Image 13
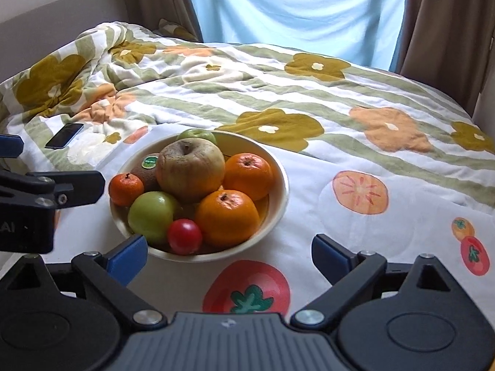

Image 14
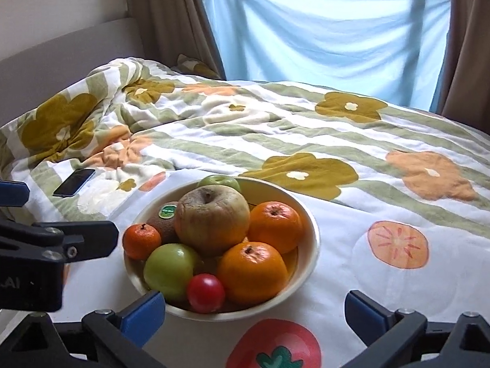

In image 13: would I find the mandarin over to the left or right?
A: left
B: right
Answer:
A
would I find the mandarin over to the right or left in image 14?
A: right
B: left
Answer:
B
